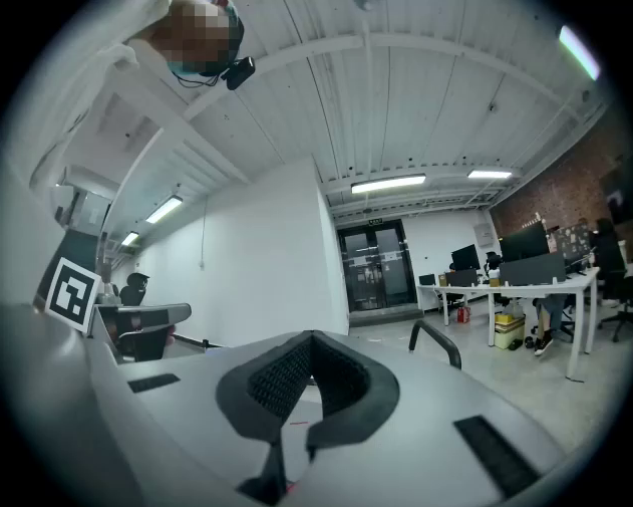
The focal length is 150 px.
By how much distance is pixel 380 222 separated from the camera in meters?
3.293

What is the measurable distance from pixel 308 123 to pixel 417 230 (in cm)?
356.4

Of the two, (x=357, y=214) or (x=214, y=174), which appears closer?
(x=214, y=174)

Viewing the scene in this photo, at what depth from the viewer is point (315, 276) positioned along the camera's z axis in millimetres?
1537

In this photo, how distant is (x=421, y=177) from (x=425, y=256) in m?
2.349

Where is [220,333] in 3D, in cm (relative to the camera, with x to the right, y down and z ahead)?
(-127.9, 106.1, 167.2)

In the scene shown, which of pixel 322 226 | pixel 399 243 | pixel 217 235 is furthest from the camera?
pixel 399 243

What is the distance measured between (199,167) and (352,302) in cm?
407.6

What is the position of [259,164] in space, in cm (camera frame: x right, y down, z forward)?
(-79.0, -124.1, 186.6)

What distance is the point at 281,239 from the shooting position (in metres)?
1.697

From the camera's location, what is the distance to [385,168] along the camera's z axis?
86.07 inches

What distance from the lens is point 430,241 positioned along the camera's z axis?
11.132 feet

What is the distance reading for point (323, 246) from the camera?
5.179 feet

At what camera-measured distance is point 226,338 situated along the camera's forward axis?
1.640 metres

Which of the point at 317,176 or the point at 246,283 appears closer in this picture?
the point at 246,283

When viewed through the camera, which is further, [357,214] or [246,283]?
[357,214]

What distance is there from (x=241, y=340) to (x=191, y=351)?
0.852 m

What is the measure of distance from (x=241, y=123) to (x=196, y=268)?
204.2 cm

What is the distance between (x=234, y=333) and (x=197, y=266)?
3.845 feet

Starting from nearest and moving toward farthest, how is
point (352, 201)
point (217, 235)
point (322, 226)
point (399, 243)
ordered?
point (322, 226) → point (217, 235) → point (352, 201) → point (399, 243)

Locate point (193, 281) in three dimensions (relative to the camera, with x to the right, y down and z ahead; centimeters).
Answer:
(-188.9, 42.2, 192.8)

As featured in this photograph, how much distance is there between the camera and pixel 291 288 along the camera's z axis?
61.76 inches

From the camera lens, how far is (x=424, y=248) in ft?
11.182
